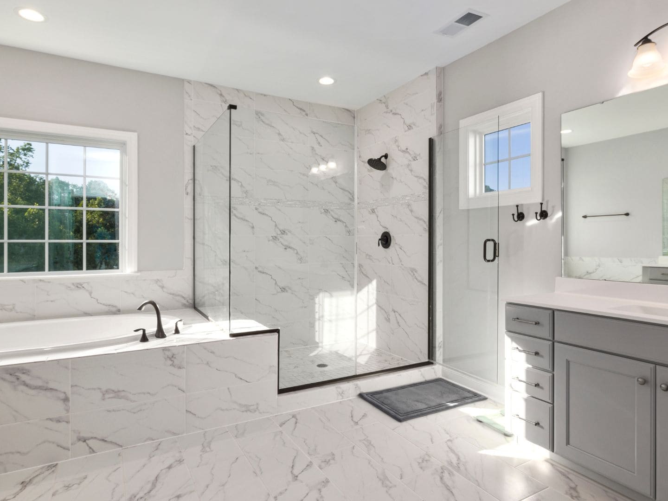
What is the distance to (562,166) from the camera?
255 centimetres

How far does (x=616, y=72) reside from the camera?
7.50 ft

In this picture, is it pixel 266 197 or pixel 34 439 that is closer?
pixel 34 439

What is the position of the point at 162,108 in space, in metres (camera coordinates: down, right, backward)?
(-1.22, -1.48, -3.66)

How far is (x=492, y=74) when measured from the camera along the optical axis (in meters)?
3.04

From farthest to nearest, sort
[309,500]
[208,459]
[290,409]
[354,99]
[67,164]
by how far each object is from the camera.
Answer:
[354,99], [67,164], [290,409], [208,459], [309,500]

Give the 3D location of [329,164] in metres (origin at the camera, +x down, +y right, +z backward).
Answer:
(-0.65, -0.03, -3.19)

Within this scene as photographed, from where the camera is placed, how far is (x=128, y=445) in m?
2.39

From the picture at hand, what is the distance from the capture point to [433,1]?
98.3 inches

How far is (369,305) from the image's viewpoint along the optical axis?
12.7 ft

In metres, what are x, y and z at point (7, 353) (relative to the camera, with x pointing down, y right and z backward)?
(0.54, -1.73, -2.27)

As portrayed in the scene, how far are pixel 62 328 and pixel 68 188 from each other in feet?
3.70

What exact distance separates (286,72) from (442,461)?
10.2 feet

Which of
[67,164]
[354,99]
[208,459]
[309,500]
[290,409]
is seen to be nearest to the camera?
[309,500]

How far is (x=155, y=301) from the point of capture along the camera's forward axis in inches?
142

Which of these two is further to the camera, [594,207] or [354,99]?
[354,99]

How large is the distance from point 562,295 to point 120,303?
10.8ft

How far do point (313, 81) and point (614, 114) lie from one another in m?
2.41

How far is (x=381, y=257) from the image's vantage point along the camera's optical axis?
409 cm

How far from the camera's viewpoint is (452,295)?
10.8 ft

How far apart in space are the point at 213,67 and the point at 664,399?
11.9ft

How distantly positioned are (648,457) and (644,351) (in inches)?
16.7

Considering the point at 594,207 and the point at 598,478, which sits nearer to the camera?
the point at 598,478
